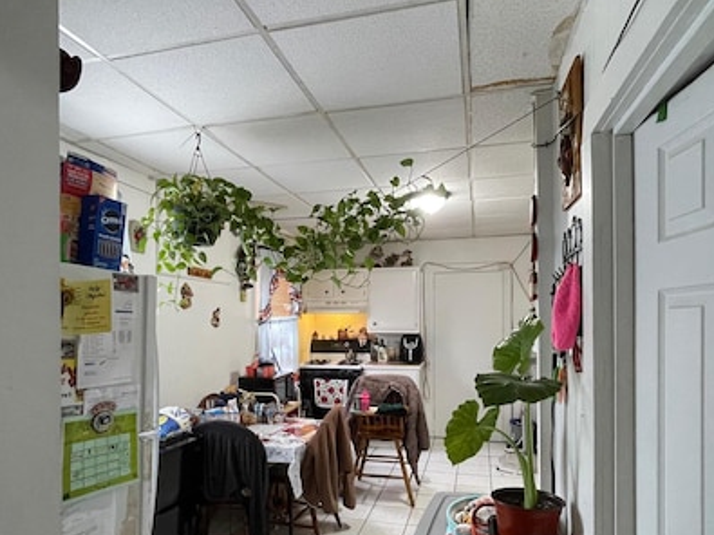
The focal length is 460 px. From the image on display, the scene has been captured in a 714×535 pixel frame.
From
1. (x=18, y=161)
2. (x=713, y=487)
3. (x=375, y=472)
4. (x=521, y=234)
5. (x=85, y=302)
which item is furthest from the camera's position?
(x=521, y=234)

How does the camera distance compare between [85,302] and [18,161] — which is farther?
[85,302]

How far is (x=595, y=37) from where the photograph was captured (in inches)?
52.5

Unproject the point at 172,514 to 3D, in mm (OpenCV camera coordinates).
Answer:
(-926, 1239, 2098)

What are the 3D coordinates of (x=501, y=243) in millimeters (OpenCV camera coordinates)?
(1639, -237, 5410)

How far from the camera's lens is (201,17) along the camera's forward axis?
151 centimetres

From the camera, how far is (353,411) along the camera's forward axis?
3845 millimetres

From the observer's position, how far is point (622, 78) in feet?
3.45

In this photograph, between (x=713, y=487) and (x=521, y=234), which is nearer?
(x=713, y=487)

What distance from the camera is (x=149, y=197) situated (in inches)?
120

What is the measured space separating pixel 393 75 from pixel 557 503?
1.68 m

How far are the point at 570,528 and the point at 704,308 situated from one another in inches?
37.6

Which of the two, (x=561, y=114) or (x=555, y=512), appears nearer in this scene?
(x=555, y=512)

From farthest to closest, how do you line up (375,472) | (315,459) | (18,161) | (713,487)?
(375,472) → (315,459) → (713,487) → (18,161)

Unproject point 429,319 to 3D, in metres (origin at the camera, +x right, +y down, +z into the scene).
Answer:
(0.85, 0.66, 5.49)

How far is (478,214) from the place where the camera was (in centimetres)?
435

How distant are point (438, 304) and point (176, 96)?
406cm

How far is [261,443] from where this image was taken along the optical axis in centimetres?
241

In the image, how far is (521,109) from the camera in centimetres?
226

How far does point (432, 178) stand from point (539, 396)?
2098mm

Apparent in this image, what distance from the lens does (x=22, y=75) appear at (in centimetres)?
64

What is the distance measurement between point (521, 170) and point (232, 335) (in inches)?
105

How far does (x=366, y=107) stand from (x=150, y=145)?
125cm
